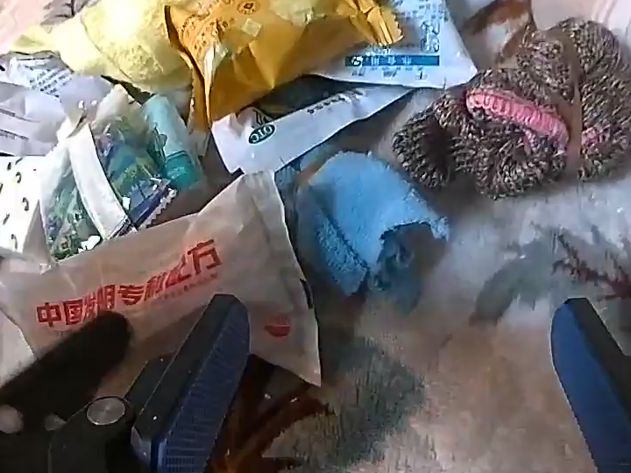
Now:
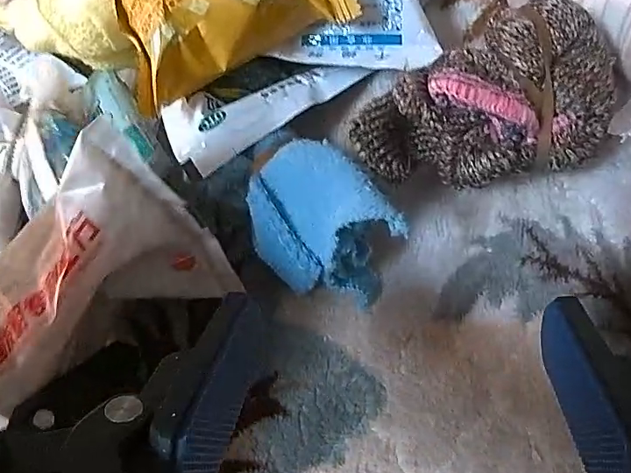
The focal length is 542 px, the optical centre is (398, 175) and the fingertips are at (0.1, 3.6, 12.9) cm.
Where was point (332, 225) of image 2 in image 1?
[378, 229]
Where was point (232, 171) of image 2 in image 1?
[280, 181]
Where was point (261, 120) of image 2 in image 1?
[308, 134]
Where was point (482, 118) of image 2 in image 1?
[516, 131]
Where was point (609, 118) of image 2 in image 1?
out of view
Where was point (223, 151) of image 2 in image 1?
[271, 162]
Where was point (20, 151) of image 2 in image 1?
[65, 166]
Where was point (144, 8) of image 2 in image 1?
[196, 27]
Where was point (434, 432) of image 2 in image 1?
[471, 428]
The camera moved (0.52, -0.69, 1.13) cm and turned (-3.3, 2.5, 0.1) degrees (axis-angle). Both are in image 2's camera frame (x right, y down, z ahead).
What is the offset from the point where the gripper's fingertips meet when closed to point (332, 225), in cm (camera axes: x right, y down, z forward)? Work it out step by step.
Same point in image 1: (378, 229)
Lens distortion: small
Corrected for the turn = (378, 229) rotated by (3.3, -2.5, -0.1) degrees = (354, 198)
Shift in y = 198 − 225 = -27 px
Pixels from centre = 198 − 175 = 23 px
Depth = (focal length × move down − pixels from centre × move ahead) / shift = (542 × (-0.69) − 23 × 1.13) / (-27) = (-373.98 − 25.99) / (-27) = -399.97 / (-27) = 14.8 cm
Right of the camera = (x − centre x) × depth / focal length = (332 − 398) × 14.8 / 542 = -1.8 cm
Down from the camera = (y − centre y) × depth / focal length = (225 − 175) × 14.8 / 542 = 1.4 cm
From the fingertips = (right, down, depth) − fingertips = (-1.8, 1.4, 14.8) − (0.1, 3.6, 12.9) = (-1.9, -2.2, 1.9) cm
Between the fingers? no
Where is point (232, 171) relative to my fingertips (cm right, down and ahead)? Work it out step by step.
Same point in image 1: (280, 181)
Lens distortion: too large to triangulate
Depth ≈ 16.7 cm
Right of the camera ≈ -5.3 cm
Down from the camera ≈ -0.1 cm
From the fingertips = (right, down, depth) − fingertips = (-5.3, -0.1, 16.7) − (0.1, 3.6, 12.9) = (-5.4, -3.7, 3.8) cm
Between the fingers? no
